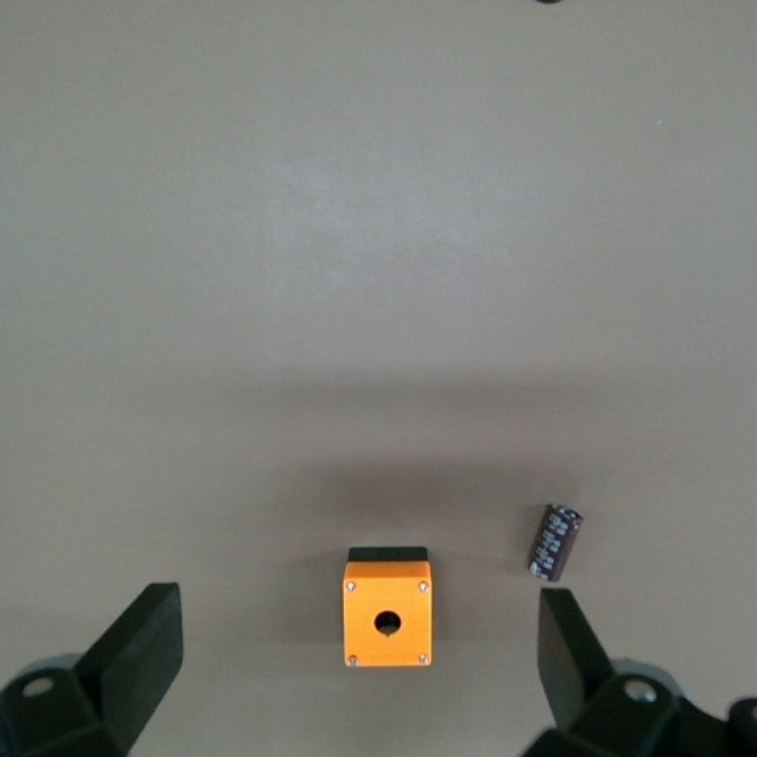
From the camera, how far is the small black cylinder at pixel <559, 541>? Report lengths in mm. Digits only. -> 531
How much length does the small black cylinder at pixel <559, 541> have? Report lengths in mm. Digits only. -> 70
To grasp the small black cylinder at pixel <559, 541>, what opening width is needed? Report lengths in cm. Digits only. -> 3.4
